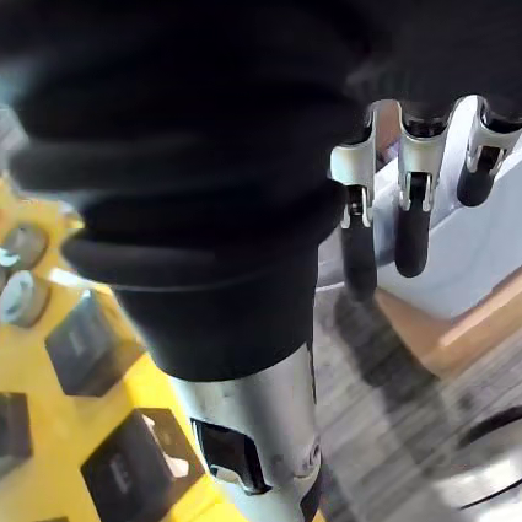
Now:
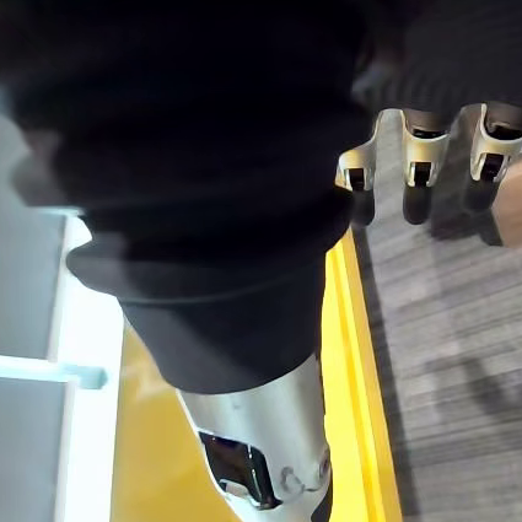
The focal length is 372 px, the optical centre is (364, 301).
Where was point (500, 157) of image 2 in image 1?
on the gripper
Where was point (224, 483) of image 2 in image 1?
on the gripper
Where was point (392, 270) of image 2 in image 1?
[340, 435]
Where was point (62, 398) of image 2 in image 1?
out of view
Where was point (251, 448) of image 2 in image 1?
on the gripper
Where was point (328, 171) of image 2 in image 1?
on the gripper
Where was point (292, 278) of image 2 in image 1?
on the gripper
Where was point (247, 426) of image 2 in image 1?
on the gripper
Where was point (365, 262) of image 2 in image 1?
hidden
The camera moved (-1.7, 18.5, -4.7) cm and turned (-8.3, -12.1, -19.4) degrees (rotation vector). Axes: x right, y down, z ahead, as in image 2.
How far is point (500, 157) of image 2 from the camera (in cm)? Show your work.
Match in image 1: it moves with the camera, so can't triangulate
Depth ≈ 14.5 cm
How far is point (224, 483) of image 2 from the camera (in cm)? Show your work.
Match in image 1: it moves with the camera, so can't triangulate
Depth ≈ 9.0 cm
